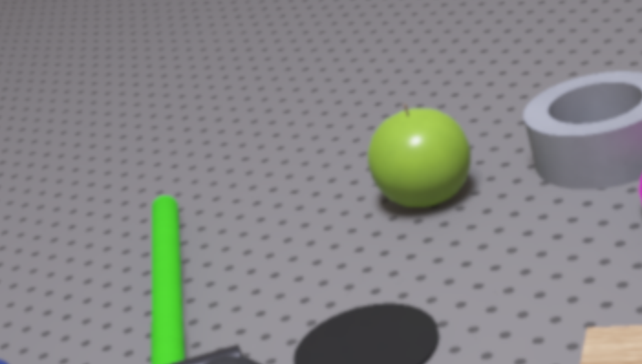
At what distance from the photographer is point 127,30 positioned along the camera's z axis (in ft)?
5.93

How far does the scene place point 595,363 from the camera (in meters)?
0.79

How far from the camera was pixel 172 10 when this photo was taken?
1836mm

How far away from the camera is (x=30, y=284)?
118.4cm

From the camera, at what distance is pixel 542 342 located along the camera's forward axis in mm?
907

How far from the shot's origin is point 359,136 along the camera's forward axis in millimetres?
1286

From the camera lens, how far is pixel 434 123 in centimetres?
108.8
